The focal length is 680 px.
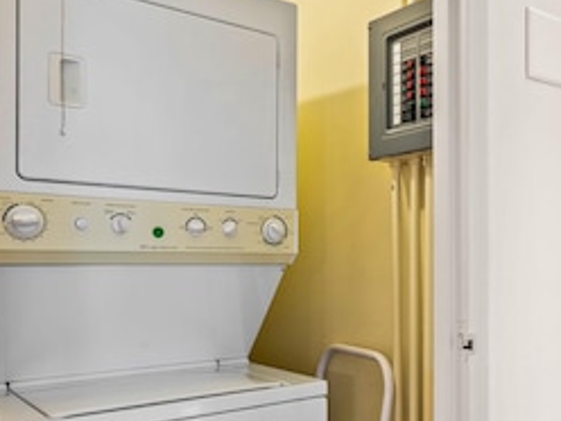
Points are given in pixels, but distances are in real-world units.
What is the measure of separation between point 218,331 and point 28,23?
33.8 inches

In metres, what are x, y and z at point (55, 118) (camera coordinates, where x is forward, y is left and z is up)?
(1.71, 0.47, 0.19)

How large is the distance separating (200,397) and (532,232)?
2.77 feet

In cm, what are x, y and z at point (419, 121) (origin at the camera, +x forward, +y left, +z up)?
(174, -36, 23)

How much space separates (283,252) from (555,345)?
85cm

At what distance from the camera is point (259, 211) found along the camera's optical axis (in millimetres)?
1931

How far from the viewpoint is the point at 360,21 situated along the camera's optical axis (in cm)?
217

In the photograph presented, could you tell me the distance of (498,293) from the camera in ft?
4.06

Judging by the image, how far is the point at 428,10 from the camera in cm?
171

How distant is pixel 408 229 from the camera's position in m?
1.86

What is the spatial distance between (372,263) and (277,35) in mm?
697

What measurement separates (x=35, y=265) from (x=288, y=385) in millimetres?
625

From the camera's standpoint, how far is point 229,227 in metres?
1.88

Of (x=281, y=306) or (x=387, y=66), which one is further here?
(x=281, y=306)

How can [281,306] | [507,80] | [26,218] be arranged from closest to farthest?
[507,80]
[26,218]
[281,306]

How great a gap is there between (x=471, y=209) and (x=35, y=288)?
40.4 inches

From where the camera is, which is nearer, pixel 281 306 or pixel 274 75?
pixel 274 75

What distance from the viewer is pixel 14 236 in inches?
64.3

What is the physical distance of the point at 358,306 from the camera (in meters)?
2.10

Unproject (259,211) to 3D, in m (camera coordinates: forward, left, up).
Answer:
(1.93, 0.05, -0.01)

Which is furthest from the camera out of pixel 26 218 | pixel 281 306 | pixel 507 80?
pixel 281 306

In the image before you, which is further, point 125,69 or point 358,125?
point 358,125

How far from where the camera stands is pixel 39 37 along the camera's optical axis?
5.58 ft
